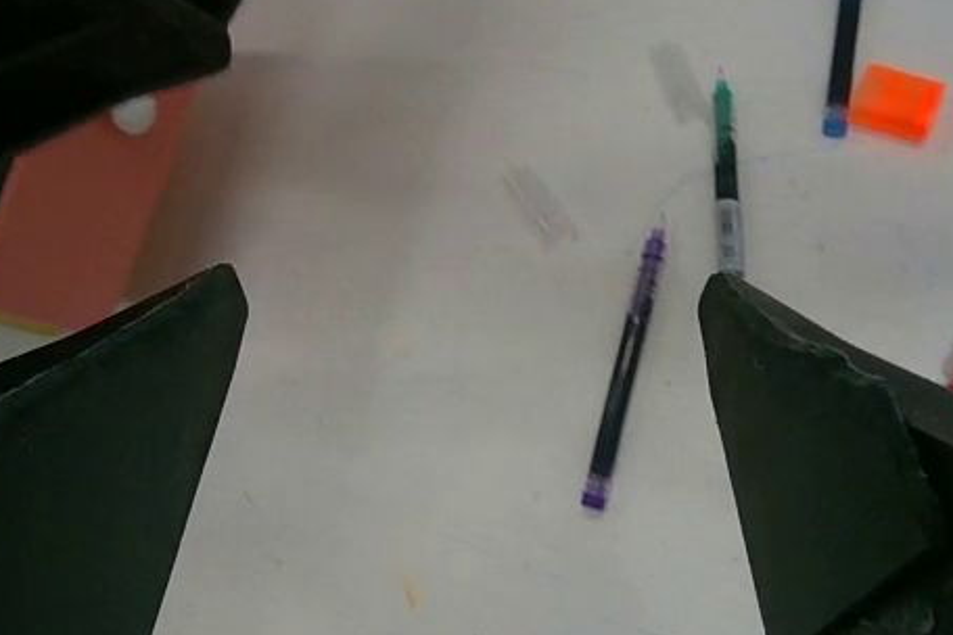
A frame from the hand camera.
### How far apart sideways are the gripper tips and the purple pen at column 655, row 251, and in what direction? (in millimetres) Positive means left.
-68

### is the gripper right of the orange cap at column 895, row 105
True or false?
false

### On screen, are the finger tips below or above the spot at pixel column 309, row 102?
below

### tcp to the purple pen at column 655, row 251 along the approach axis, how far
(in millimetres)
119

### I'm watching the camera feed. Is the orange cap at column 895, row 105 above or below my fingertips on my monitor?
above

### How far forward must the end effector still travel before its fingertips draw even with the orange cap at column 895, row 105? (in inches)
6.2

